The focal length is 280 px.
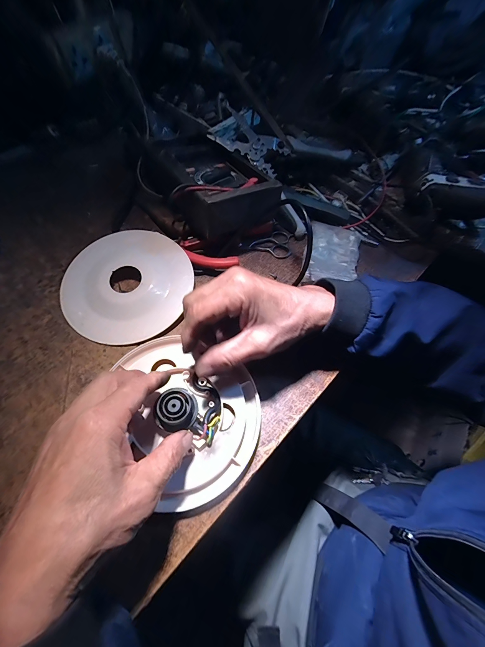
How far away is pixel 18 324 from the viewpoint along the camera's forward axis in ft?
0.999

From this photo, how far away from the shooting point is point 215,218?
317mm

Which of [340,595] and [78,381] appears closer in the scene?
[78,381]

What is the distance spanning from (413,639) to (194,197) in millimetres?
426

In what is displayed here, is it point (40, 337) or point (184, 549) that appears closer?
point (184, 549)

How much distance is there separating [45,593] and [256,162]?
45.1 cm

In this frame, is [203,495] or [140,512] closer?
[140,512]

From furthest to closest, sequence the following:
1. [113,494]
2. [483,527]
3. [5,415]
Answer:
[5,415] → [483,527] → [113,494]

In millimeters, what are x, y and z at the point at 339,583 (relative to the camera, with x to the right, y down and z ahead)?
(123, 329, 348)

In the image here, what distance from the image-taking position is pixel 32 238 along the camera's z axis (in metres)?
0.370

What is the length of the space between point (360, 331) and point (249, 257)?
182 millimetres

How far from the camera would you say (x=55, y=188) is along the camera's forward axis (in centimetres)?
42.4

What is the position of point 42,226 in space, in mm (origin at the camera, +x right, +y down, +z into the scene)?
(-277, -134, 381)

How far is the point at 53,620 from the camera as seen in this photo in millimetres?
131

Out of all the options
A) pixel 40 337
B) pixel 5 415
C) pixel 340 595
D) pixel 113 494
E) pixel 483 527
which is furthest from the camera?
pixel 340 595

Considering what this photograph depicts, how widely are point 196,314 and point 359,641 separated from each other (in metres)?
0.397

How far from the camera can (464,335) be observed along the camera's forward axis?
28.5 centimetres

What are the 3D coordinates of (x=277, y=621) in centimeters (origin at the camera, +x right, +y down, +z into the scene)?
(5.0, 42.4, 39.1)

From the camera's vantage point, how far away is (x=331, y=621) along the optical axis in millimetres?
327

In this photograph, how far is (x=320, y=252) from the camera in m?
0.372

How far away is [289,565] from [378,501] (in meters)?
0.170

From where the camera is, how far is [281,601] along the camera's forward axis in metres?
0.402

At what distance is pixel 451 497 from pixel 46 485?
317 mm
